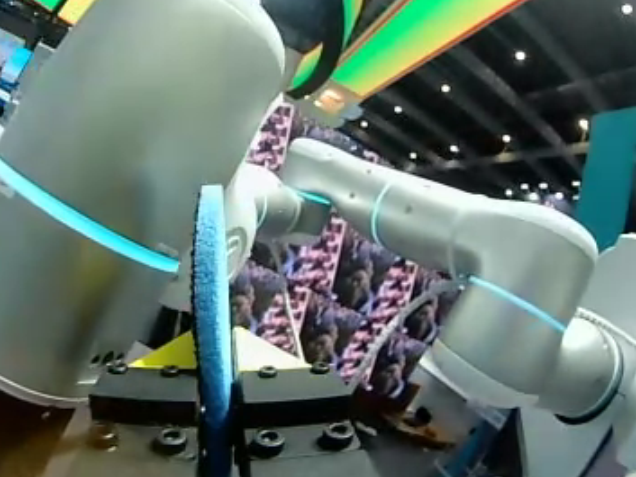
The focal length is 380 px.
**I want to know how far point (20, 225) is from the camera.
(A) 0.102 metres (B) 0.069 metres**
A

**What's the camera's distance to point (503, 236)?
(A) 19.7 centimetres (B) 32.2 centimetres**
B

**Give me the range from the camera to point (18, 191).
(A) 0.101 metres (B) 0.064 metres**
A

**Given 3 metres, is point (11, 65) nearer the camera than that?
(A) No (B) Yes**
A

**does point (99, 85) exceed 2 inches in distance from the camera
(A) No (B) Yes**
B

